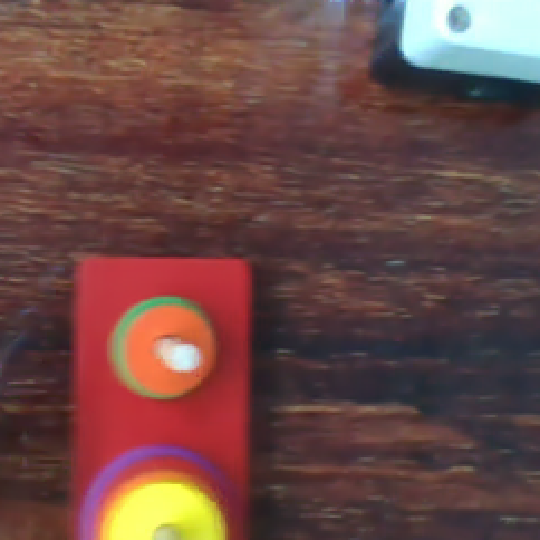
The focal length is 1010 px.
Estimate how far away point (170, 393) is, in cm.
33.0
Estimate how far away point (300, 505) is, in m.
0.362
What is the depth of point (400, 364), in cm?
36.4
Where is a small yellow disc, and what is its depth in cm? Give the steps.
Pixel: (172, 505)
Edges: (103, 521), (224, 525)
Apparent size = √((224 − 103)² + (525 − 521)²) = 121 px
Physical size ≈ 3.8 cm
Distance = focal length × physical size ÷ apparent size = 1010 × 3.8 ÷ 121 = 31.7 cm
